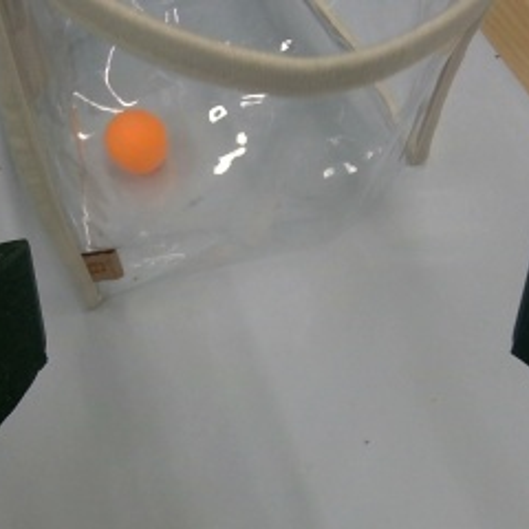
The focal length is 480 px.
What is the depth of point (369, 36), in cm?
35.4
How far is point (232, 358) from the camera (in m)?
0.280
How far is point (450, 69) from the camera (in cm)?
24.8
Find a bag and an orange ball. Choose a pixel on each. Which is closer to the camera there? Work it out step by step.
Bag: at (287, 95), depth ~ 10.2 cm
Orange ball: at (135, 131), depth ~ 31.5 cm
Comparison: 10.2 < 31.5
Closer to the camera: bag
